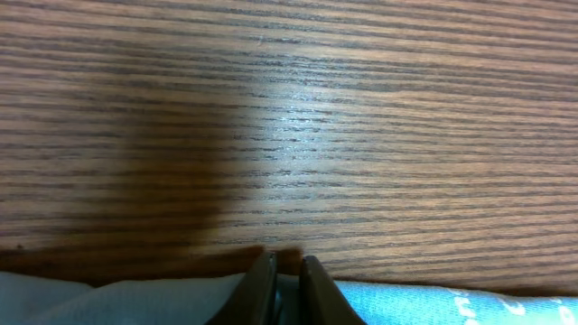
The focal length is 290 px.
how much to nudge the hand left or right for the cloth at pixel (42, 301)
Answer:
left: 6.8 cm
